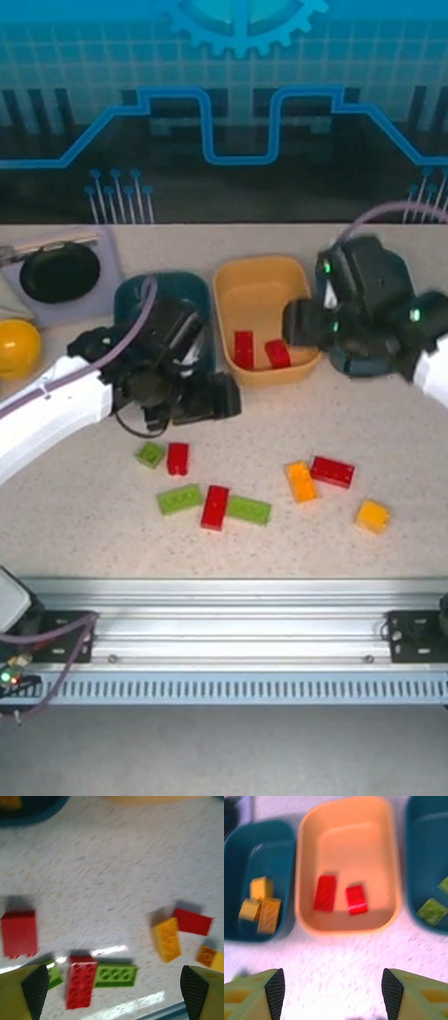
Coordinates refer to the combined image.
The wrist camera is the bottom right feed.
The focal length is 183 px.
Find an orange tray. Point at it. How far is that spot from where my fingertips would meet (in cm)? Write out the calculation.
Where the fingertips would meet: at (333, 977), depth ≈ 9.3 cm
Orange tray: at (344, 815), depth ≈ 35.4 cm
Forward = object depth - fingertip depth = 35.4 - 9.3 = 26.1 cm
Right of the fingertips ≈ 2.5 cm
Down from the fingertips ≈ -21.9 cm
Distance = √(forward² + right² + down²) = √(26.1² + 2.5² + (-21.9)²) = 34.2 cm
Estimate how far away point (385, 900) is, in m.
0.33
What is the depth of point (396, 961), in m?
0.30
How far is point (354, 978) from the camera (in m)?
0.31
